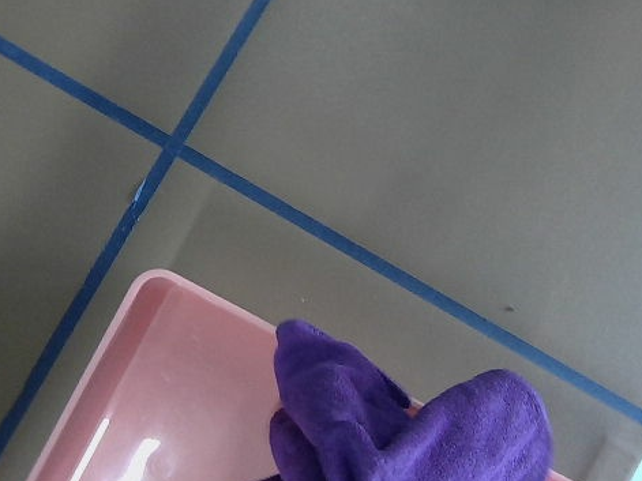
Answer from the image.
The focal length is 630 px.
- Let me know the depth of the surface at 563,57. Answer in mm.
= 459
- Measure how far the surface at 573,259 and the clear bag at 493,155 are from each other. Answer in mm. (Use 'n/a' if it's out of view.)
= n/a
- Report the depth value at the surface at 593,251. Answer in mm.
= 456
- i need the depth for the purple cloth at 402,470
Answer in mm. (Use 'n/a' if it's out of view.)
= 227
